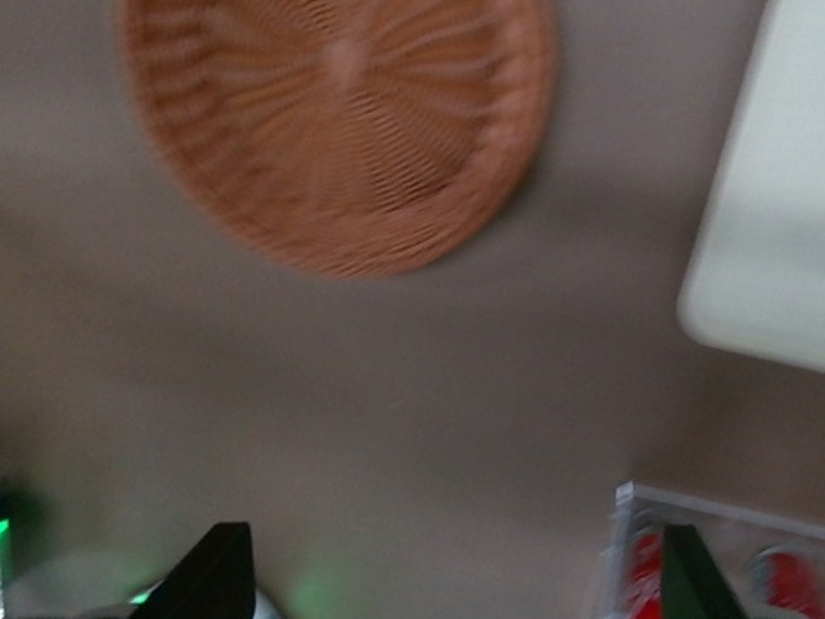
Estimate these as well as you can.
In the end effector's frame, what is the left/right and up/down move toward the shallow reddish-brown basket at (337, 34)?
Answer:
11.1 cm to the left, 19.0 cm up
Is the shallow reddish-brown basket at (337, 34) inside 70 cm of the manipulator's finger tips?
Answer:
yes
